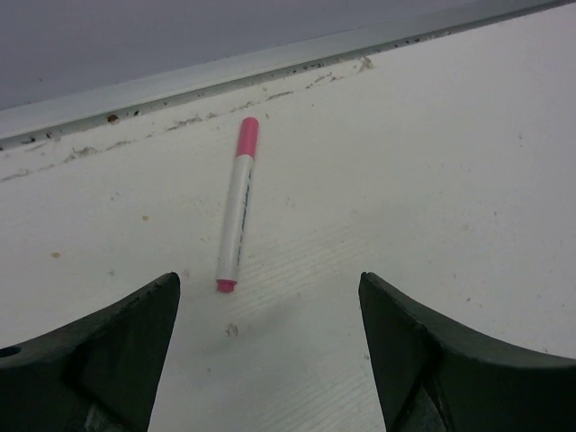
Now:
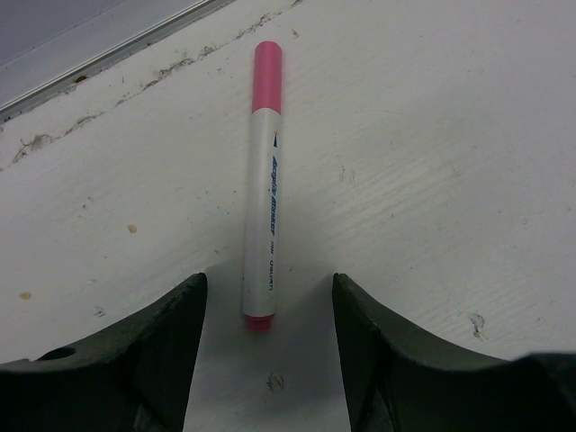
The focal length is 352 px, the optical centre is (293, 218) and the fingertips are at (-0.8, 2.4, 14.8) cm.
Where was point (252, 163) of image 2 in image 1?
[233, 187]
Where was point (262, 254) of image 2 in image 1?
[234, 242]
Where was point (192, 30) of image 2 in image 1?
[203, 101]
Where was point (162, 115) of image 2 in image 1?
[176, 149]
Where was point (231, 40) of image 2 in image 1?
[227, 112]
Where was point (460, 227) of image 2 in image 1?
[355, 241]
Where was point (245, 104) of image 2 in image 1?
[232, 151]
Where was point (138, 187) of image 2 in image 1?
[153, 191]
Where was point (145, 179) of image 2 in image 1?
[159, 187]
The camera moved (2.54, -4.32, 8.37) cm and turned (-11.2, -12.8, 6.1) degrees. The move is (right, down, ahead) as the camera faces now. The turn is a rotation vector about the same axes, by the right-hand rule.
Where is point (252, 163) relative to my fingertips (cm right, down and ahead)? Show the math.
Same point in image 1: (233, 187)
Lens distortion: small
Corrected for the turn = (233, 187) rotated by (11.2, 12.8, -6.1) degrees = (305, 119)
Disparity in x = 305 - 252 = 53 px
Pixels from centre = 305 - 293 = 12 px
Depth = (focal length * move right - pixels from centre * move ahead) / disparity = (352 * 2.54 - 12 * 8.37) / 53 = (894.08 - 100.44) / 53 = 793.64 / 53 = 15.0 cm
Right of the camera = (x - centre x) * depth / focal length = (252 - 293) * 15.0 / 352 = -1.7 cm
Down from the camera = (y - centre y) * depth / focal length = (163 - 218) * 15.0 / 352 = -2.3 cm
Offset = (right, down, depth) - fingertips = (-1.7, -2.3, 15.0) - (-0.8, 2.4, 14.8) = (-0.9, -4.7, 0.2) cm
Between the fingers? no
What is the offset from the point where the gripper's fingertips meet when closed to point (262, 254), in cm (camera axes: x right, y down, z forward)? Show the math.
Same point in image 1: (234, 242)
Lens distortion: small
Corrected for the turn = (234, 242) rotated by (11.2, 12.8, -6.1) degrees = (312, 175)
Disparity in y = 175 - 254 = -79 px
Pixels from centre = 175 - 218 = -43 px
Depth = (focal length * move down - pixels from centre * move ahead) / disparity = (352 * (-4.32) - (-43) * 8.37) / (-79) = (-1520.64 - (-359.91)) / (-79) = -1160.73 / (-79) = 14.7 cm
Right of the camera = (x - centre x) * depth / focal length = (262 - 293) * 14.7 / 352 = -1.3 cm
Down from the camera = (y - centre y) * depth / focal length = (254 - 218) * 14.7 / 352 = 1.5 cm
Offset = (right, down, depth) - fingertips = (-1.3, 1.5, 14.7) - (-0.8, 2.4, 14.8) = (-0.5, -0.9, -0.1) cm
Between the fingers? maybe
